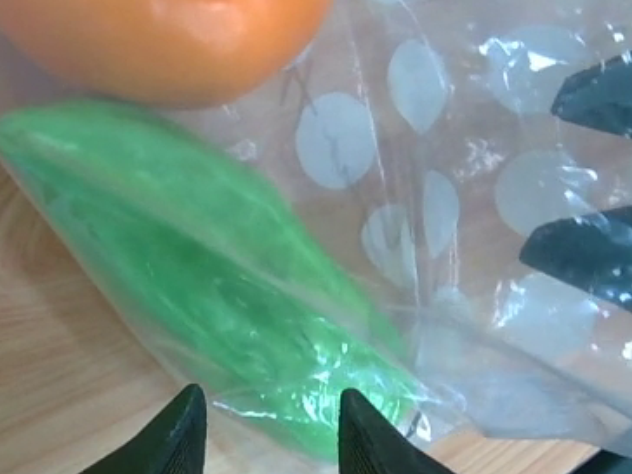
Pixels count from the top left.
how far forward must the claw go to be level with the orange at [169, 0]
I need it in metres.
0.046 metres in the pointing direction.

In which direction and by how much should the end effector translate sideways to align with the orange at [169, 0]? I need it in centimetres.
Something like 1.9 centimetres left.

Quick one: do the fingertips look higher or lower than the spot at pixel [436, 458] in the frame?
The fingertips are higher in the frame.

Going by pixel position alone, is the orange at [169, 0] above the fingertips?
Yes.

